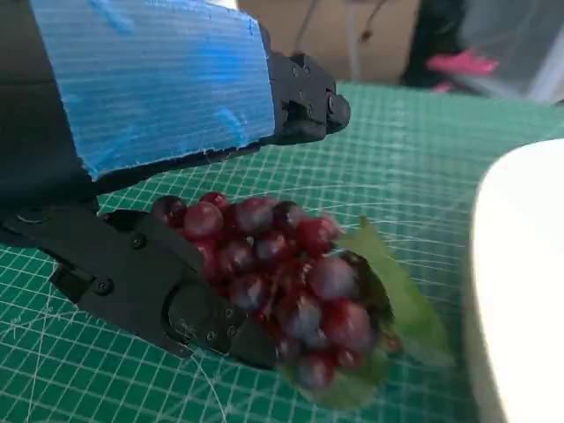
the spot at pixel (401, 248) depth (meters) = 0.203
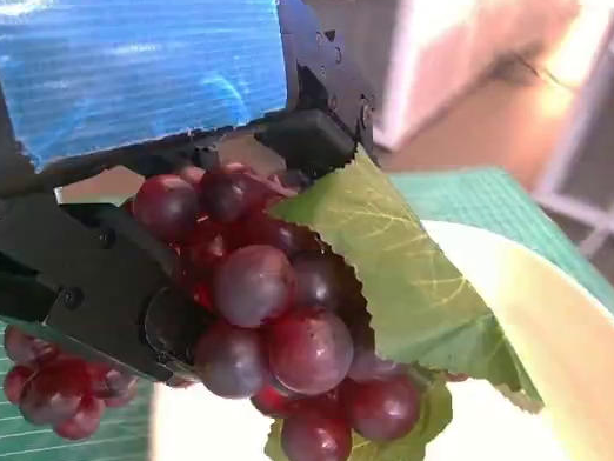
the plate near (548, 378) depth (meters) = 0.276
